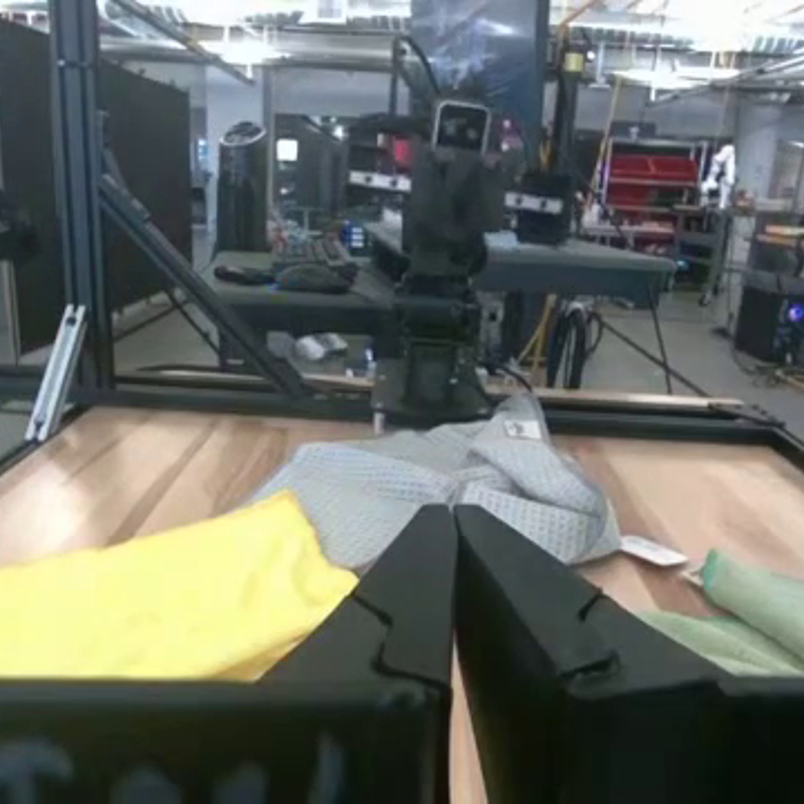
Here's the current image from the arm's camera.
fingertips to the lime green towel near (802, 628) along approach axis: 24.3 centimeters.
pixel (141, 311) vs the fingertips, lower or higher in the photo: Higher.
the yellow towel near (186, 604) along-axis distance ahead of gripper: 26.1 centimeters.
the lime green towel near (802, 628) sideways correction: Right: 22.8 centimeters.
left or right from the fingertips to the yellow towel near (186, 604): Left.
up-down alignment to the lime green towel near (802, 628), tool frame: Down: 20.6 centimeters.
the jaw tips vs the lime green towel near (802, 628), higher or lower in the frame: Higher.
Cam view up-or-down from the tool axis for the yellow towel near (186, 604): Down.
